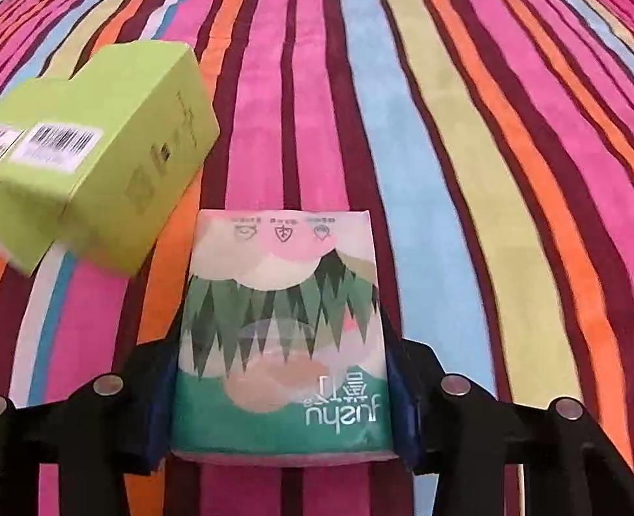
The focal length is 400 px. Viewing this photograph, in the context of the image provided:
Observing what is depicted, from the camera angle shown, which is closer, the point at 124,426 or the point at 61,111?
the point at 124,426

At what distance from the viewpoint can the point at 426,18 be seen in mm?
258

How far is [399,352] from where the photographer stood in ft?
0.309

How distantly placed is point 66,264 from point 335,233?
124mm

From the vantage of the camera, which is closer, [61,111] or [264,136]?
[61,111]

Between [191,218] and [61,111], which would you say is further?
[191,218]

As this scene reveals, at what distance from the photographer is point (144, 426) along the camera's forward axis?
0.068 meters

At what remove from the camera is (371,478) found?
0.115 metres

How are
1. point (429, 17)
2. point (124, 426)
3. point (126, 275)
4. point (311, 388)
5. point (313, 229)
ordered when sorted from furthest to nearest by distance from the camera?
point (429, 17) > point (126, 275) > point (313, 229) > point (311, 388) > point (124, 426)

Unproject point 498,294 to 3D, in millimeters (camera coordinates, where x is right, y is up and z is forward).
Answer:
(71, -16, 146)

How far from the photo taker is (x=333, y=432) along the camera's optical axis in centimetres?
8.3

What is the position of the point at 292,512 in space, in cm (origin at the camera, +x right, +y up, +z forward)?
(-0.6, -8.2, 10.9)

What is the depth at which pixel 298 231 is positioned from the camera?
109 millimetres

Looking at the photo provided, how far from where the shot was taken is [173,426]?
81 mm

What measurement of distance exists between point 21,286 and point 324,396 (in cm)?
15.0

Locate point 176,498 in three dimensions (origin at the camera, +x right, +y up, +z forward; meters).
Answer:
(-0.044, -0.082, 0.110)

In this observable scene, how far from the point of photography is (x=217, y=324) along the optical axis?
0.092 metres

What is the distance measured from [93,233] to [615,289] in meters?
0.214

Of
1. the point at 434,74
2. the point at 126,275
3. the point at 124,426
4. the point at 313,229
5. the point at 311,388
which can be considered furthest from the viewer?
the point at 434,74

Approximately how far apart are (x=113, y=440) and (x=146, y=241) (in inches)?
4.05

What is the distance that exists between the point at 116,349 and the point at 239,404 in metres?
0.078

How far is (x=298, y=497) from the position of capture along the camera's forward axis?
11.2 cm

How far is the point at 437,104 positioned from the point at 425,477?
18.1cm
